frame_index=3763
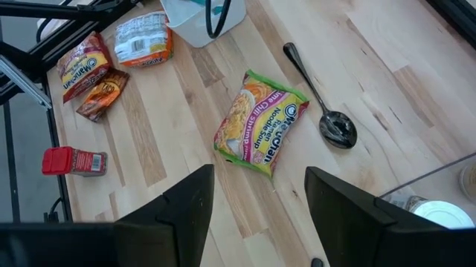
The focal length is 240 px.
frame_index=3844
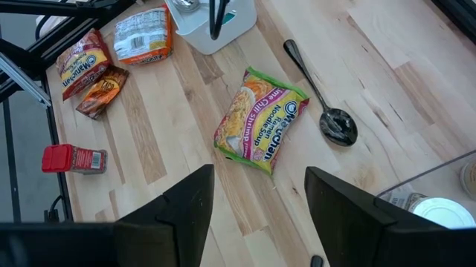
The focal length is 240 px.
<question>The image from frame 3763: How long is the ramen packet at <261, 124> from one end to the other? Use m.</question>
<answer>0.138 m</answer>
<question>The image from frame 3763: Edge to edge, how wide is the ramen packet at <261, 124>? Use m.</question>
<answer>0.097 m</answer>
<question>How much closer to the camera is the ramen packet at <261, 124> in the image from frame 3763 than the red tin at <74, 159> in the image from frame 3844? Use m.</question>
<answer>0.067 m</answer>
